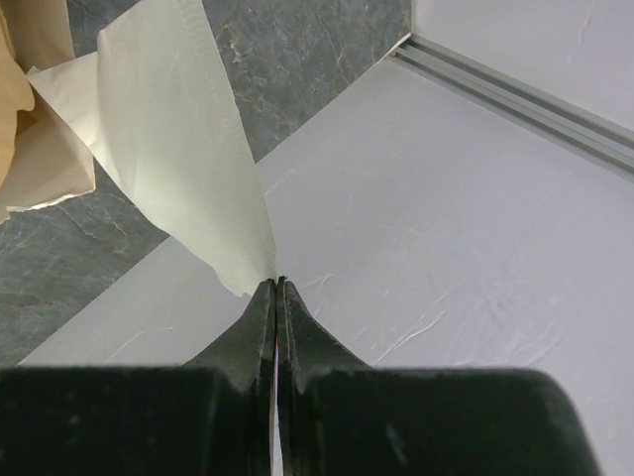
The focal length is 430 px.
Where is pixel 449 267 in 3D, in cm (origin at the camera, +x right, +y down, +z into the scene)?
(12.8, 2.9, 43.1)

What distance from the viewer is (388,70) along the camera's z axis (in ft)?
1.842

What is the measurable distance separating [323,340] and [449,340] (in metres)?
0.333

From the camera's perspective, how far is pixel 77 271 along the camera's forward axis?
1.280ft

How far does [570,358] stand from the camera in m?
0.373

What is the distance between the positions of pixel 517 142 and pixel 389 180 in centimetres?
14.2

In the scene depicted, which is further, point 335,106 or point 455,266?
point 335,106

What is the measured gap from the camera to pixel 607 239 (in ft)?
1.368

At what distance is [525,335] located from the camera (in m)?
0.388

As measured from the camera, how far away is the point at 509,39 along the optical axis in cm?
46.5

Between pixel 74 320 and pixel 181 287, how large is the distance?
0.374ft

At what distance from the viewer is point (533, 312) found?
1.300 ft

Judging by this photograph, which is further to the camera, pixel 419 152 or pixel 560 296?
pixel 419 152

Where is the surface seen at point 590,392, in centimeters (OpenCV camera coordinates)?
(21.8, 12.3, 35.9)

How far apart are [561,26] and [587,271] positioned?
228mm

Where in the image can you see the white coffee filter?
(181,130)

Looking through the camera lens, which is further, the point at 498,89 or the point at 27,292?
the point at 498,89

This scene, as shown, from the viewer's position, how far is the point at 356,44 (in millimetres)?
470
